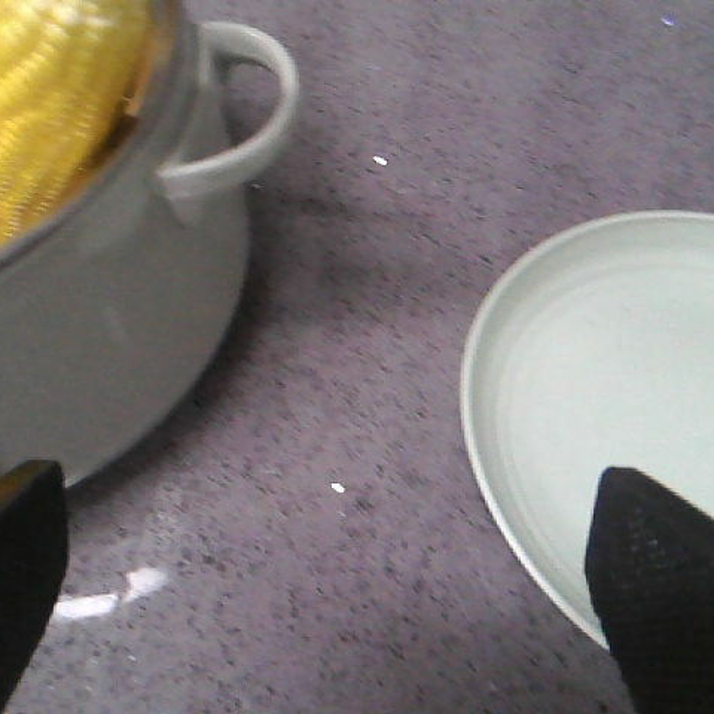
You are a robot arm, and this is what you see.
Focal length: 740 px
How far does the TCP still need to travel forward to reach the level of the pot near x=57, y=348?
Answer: 0.100 meters
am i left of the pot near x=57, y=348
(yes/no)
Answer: no
